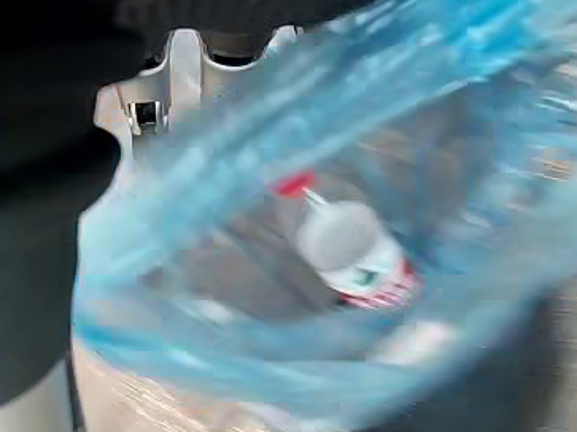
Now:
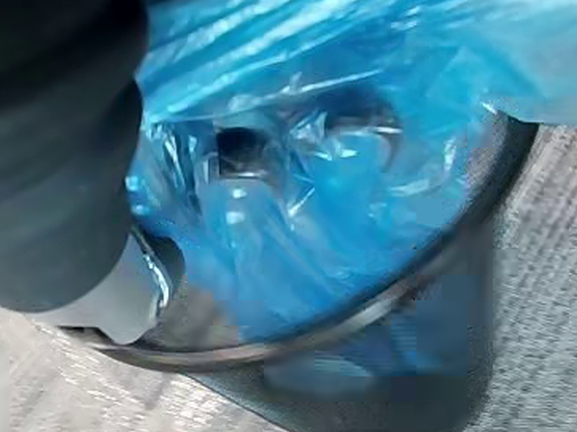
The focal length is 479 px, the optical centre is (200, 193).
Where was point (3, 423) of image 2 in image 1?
out of view
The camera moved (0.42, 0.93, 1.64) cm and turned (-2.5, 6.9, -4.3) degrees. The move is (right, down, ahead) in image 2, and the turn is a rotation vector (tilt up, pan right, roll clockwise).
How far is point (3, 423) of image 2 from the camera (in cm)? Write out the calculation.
Match in image 1: out of view, so can't triangulate
Estimated depth ~ 47.1 cm
